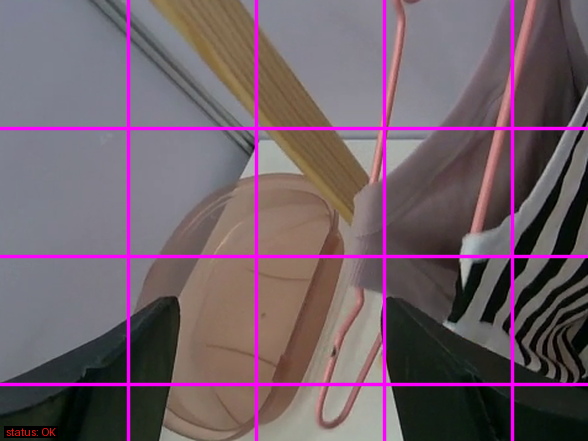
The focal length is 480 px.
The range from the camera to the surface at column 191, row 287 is 91.1 cm.
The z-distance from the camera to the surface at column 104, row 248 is 88.5 cm.
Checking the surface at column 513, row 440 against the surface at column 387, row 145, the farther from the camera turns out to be the surface at column 387, row 145.
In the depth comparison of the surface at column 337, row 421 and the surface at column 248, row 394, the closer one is the surface at column 337, row 421.
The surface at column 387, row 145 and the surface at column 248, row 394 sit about 48.4 cm from each other.
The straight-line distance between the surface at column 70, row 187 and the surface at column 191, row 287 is 27.8 cm.
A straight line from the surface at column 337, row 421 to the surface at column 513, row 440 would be 62.0 cm long.
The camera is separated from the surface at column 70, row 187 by 82.5 cm.
